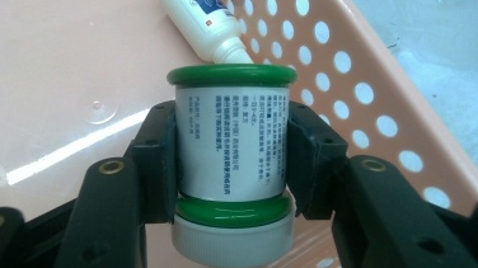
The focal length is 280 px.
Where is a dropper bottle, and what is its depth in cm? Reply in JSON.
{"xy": [198, 20], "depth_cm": 15.4}
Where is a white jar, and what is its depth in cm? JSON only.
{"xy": [232, 151], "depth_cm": 8.6}
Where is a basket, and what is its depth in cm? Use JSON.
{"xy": [40, 65], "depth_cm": 16.8}
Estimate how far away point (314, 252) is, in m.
0.146
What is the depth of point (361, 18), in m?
0.099
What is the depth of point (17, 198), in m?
0.147
